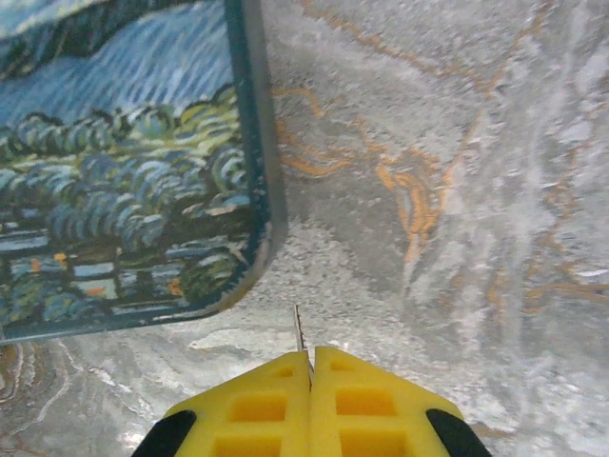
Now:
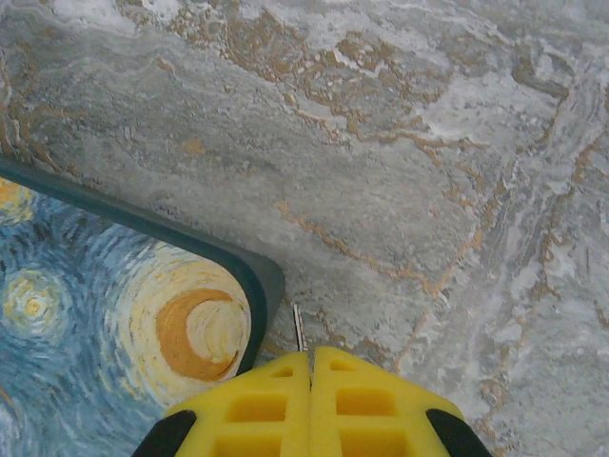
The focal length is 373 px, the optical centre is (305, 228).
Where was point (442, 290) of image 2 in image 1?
[497, 86]
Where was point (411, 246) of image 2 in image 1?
[458, 37]
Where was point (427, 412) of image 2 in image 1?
on the gripper
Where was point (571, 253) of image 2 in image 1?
out of view
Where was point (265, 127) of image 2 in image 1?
out of view
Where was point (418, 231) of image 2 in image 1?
[465, 20]
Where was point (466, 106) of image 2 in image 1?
out of view
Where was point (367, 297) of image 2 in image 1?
[409, 100]
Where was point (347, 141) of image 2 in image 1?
out of view
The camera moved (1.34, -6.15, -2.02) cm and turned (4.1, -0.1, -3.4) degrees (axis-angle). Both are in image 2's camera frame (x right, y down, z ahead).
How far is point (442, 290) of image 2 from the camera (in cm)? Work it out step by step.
Same point in image 1: (497, 86)
Lens distortion: small
Corrected for the turn = (497, 86) rotated by (-4.1, 0.1, 3.4) degrees = (501, 127)
Parallax in y = 127 - 290 = -163 px
Pixels from centre = 127 - 228 = -101 px
Depth = (focal length * move down - pixels from centre * move ahead) / parallax = (373 * (-6.15) - (-101) * (-2.02)) / (-163) = (-2293.95 - 204.02) / (-163) = -2497.97 / (-163) = 15.3 cm
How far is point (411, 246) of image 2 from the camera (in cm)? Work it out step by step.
Same point in image 1: (458, 37)
Lens distortion: small
Corrected for the turn = (458, 37) rotated by (-4.1, 0.1, 3.4) degrees = (464, 78)
Parallax in y = 78 - 246 = -168 px
Pixels from centre = 78 - 228 = -150 px
Depth = (focal length * move down - pixels from centre * move ahead) / parallax = (373 * (-6.15) - (-150) * (-2.02)) / (-168) = (-2293.95 - 303) / (-168) = -2596.95 / (-168) = 15.5 cm
